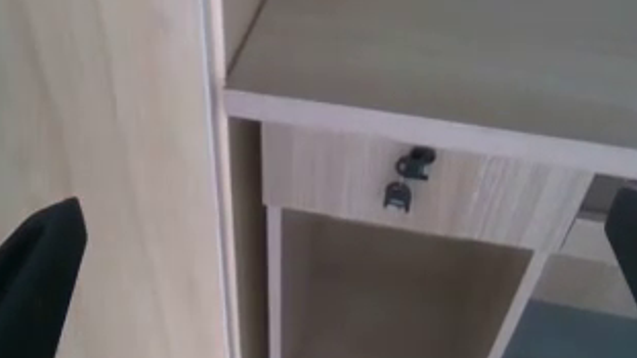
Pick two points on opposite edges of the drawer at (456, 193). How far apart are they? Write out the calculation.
Physical size ≈ 27.2 cm
Edges: (266, 163), (575, 213)
Size in pixels = √((575 − 266)² + (213 − 163)²) = 313 px
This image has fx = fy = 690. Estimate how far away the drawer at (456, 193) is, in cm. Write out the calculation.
Distance from the camera = focal length × physical size ÷ size in pixels = 690 × 27.2 ÷ 313 = 60.0 cm
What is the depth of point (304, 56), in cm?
58.7
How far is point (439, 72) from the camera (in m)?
0.577
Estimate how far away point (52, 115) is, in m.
0.616
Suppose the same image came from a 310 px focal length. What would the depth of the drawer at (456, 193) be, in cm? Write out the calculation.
Distance from the camera = focal length × physical size ÷ size in pixels = 310 × 27.2 ÷ 313 = 26.9 cm
